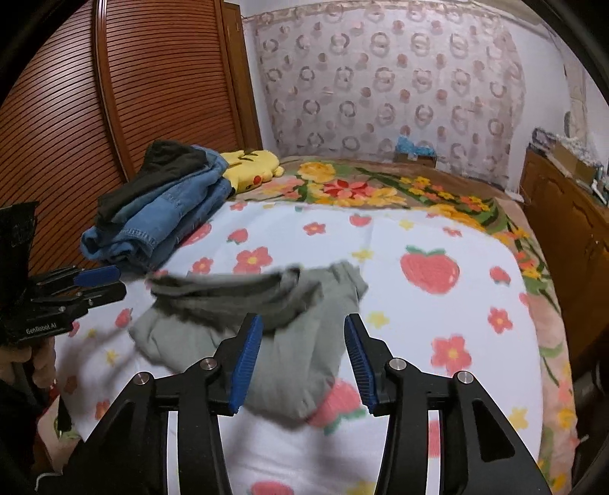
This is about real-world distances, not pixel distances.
<question>How far is the spot at column 472, row 299 away from the spot at column 252, row 150?</question>
<answer>About 127.2 cm.</answer>
<question>Tell me the distance from the viewpoint to the spot at column 472, row 299.</question>
<answer>About 23.6 cm.</answer>
<question>Does the camera see the spot at column 175, row 383 from a shorter distance than the spot at column 241, row 232?</question>
<answer>Yes.</answer>
<question>What's the depth to the spot at column 332, row 402?</question>
<answer>About 17.6 cm.</answer>
